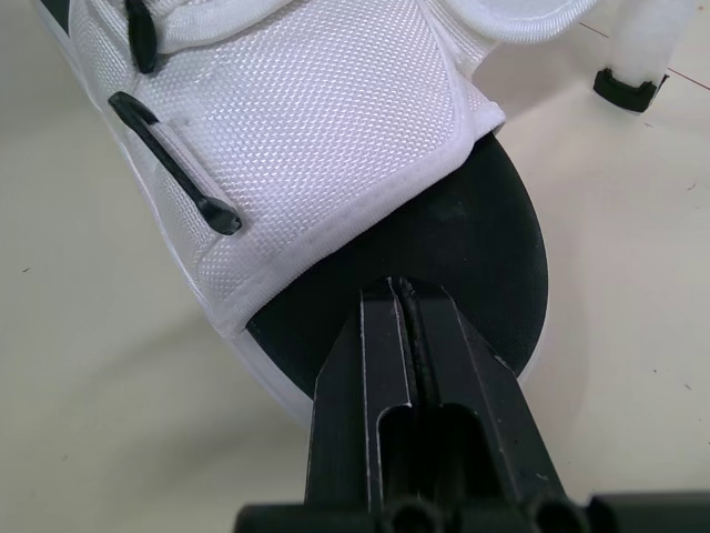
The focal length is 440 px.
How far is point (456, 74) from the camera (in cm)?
11.2
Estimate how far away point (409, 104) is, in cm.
9.8
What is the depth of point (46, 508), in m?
0.09
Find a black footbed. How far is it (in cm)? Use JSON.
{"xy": [467, 238], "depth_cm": 10.6}
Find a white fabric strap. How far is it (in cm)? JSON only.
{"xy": [649, 27], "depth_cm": 15.7}
